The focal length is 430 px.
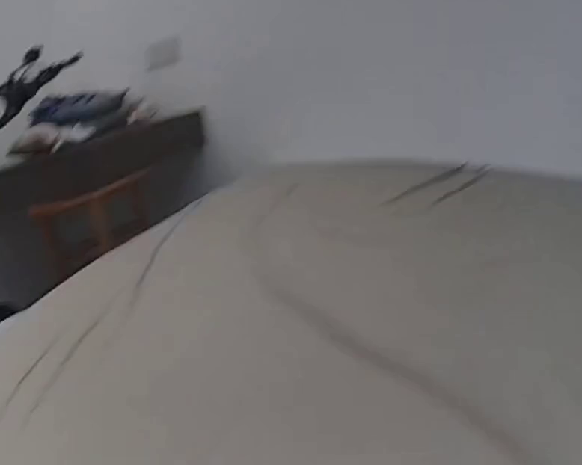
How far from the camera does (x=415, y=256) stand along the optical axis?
0.703 metres

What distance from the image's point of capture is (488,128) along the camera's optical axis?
1169 mm

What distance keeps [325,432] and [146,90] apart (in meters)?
1.669

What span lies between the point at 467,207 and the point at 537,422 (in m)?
0.665

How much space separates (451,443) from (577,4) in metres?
1.223

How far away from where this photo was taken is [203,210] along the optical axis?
3.758ft

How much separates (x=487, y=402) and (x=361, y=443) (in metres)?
0.133

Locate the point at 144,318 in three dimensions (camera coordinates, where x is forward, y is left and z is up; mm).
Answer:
(651, 234, -121)

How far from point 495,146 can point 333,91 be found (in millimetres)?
546

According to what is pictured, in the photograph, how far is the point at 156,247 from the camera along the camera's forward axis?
948 millimetres

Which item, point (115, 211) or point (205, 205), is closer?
point (205, 205)

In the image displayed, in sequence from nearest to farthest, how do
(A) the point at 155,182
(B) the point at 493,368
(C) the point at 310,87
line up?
(B) the point at 493,368
(C) the point at 310,87
(A) the point at 155,182

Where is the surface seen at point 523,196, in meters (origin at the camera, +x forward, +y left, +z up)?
(0.960, -0.570, 0.108)

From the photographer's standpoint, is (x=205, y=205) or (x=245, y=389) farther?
(x=205, y=205)

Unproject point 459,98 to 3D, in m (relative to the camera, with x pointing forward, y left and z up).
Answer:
(1.182, -0.471, 0.419)

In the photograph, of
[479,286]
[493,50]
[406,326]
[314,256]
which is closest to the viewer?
[406,326]

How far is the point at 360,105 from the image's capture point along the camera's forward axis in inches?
52.57

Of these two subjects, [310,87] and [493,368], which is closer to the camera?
[493,368]

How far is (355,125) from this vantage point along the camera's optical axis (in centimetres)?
136.5

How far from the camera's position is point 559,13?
96.0 cm

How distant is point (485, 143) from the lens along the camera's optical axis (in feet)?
3.892

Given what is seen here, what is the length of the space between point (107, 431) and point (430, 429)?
35.1 centimetres

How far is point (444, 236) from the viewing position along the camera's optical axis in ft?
2.519
